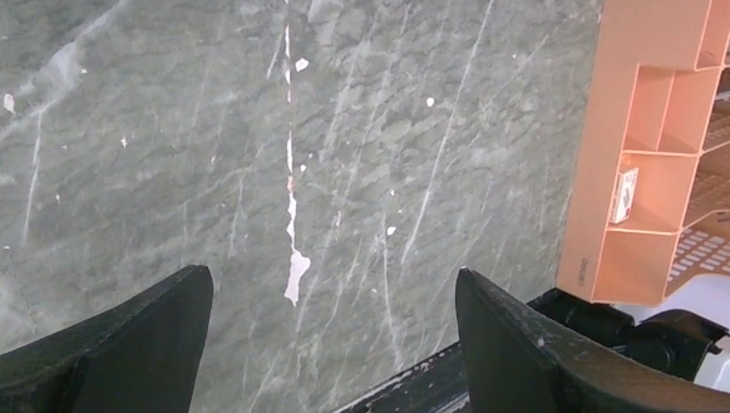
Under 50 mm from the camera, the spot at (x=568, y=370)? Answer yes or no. No
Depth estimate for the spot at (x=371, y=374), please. 427 mm from the camera.
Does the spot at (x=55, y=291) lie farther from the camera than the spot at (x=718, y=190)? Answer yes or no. No
